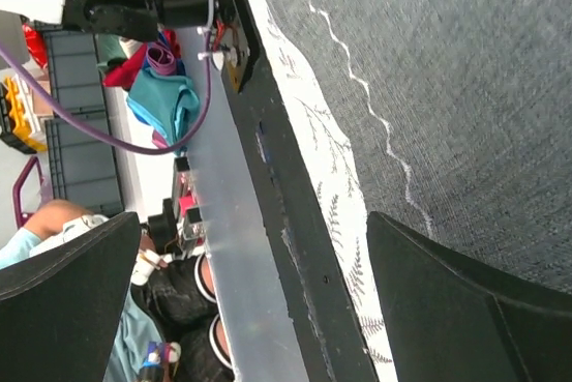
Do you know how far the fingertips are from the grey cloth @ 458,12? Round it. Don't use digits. Ten centimetres.
